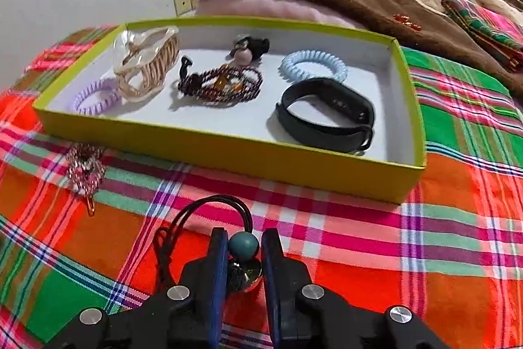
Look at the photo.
point-to-point distance the tray at 242,137–the teal bead at 242,244 ... 5.3 cm
the teal bead grip opening ... 1.2 cm
